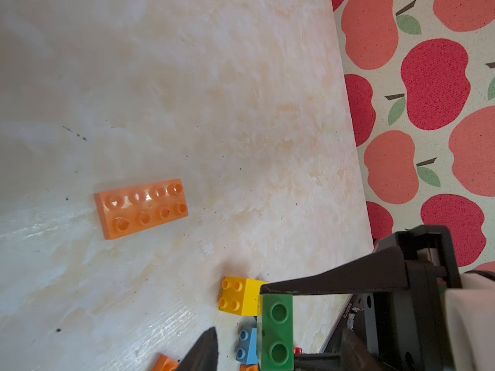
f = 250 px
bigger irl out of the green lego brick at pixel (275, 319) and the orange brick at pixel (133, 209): the orange brick
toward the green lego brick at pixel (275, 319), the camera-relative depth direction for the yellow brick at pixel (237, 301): closer
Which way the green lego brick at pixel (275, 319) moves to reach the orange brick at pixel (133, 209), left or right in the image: left.
